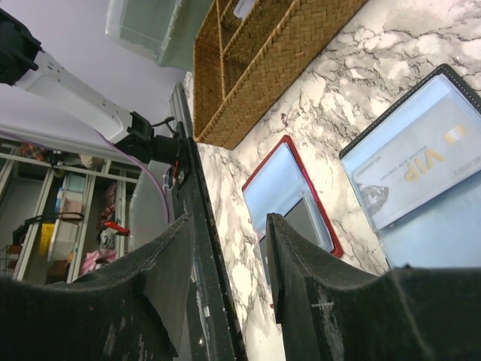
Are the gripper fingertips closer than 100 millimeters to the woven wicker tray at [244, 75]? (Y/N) N
